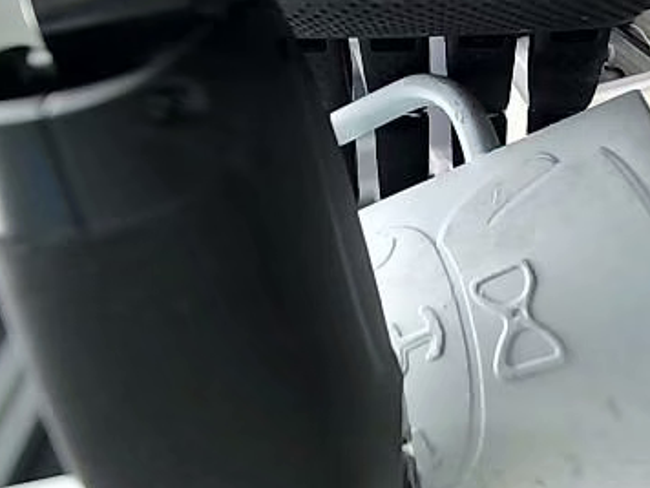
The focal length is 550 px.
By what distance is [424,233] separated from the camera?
0.317ft

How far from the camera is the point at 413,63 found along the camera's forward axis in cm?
12.1

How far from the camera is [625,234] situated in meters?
0.079

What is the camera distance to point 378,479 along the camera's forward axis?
0.068 meters

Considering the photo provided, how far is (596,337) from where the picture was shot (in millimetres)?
80

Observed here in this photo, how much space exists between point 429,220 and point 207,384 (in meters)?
0.053

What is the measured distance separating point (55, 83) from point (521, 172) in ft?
0.221

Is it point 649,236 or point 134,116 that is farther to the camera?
point 649,236

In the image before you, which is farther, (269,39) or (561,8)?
(561,8)

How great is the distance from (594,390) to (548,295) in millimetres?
16

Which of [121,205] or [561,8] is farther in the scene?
[561,8]

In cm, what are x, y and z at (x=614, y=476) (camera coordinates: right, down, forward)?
(4.5, 3.6, 8.2)

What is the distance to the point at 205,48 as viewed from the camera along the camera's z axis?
51mm

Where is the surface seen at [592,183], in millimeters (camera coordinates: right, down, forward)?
(43, -9, 82)

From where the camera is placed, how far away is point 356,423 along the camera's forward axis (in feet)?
0.208

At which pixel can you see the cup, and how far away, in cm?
(603, 318), 8.0 cm

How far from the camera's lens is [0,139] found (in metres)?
0.048
